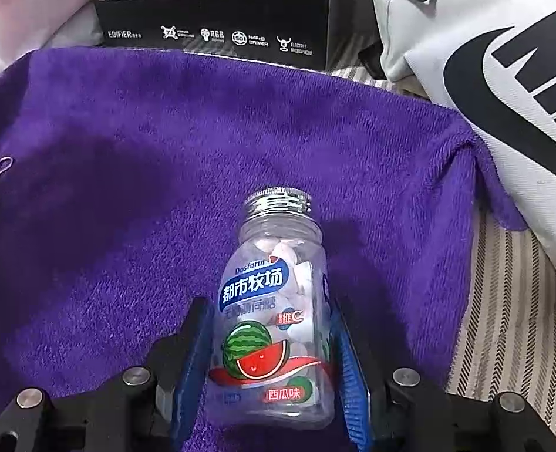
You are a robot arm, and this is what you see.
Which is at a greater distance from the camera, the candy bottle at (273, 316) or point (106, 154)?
point (106, 154)
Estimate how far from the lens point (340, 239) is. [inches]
6.0 inches
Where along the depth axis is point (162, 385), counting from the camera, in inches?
2.9 inches
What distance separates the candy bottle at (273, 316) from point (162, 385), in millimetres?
37 millimetres
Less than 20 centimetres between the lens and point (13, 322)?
yes
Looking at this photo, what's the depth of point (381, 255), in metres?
0.148 metres
